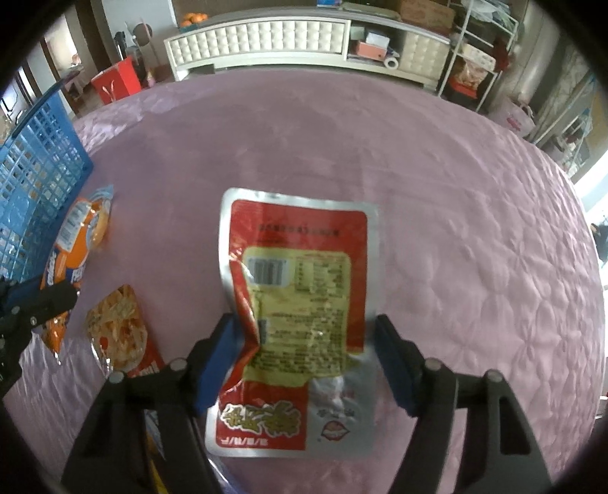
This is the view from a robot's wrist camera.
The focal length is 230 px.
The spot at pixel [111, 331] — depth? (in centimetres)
10.4

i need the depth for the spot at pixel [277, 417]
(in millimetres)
88

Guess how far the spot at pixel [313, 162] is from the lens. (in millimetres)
155

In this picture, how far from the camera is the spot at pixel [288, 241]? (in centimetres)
11.7

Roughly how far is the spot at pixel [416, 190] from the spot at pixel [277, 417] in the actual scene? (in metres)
0.163

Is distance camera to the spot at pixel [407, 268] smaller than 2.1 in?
Nope

